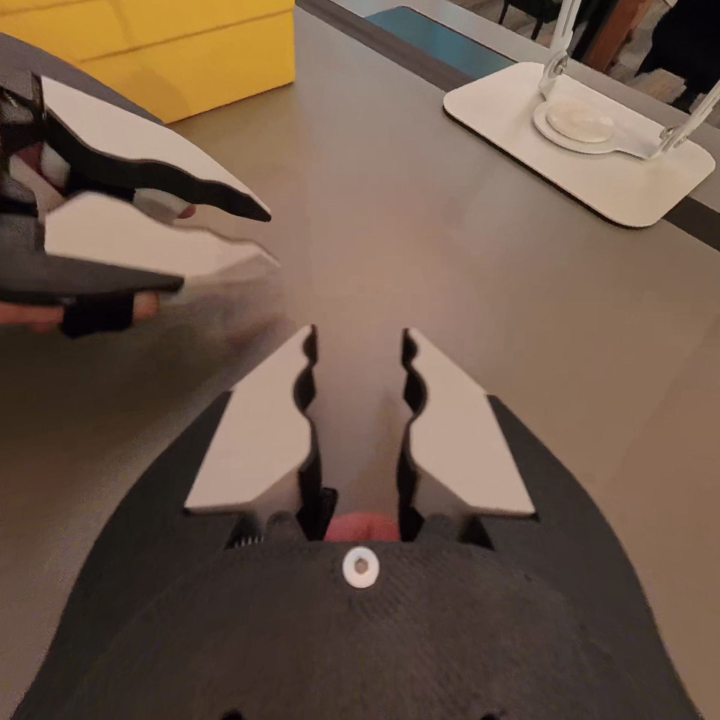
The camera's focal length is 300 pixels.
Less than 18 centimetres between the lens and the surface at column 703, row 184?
no
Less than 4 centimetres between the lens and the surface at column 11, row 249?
no
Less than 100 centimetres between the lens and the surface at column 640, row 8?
no
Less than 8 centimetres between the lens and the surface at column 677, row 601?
no
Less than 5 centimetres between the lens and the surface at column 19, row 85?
no
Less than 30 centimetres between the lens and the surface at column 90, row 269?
yes
